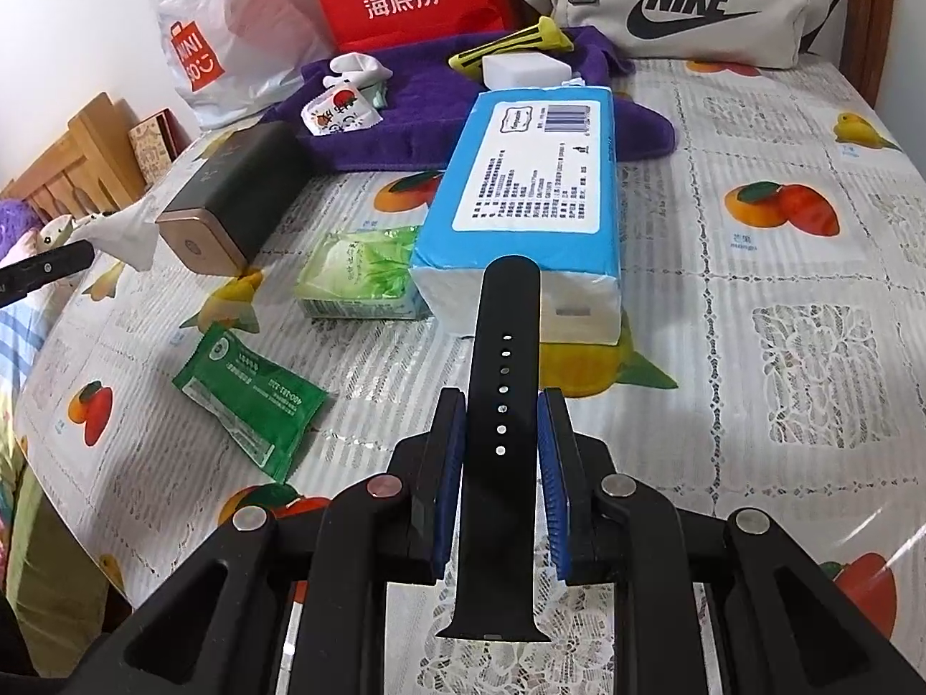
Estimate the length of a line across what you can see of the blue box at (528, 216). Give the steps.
Real size ≈ 8.6 cm
Endpoints: (426, 219), (617, 214)
Size in pixels = √((617 − 426)² + (219 − 214)²) = 191 px
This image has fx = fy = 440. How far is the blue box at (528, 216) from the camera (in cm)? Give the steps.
Distance from the camera = focal length × real size ÷ size in pixels = 440 × 8.6 ÷ 191 = 19.8 cm
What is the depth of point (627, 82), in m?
0.380
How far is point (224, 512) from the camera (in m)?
0.175
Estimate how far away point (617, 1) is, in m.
0.370
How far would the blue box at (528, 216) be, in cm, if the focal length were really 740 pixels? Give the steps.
Distance from the camera = focal length × real size ÷ size in pixels = 740 × 8.6 ÷ 191 = 33.3 cm
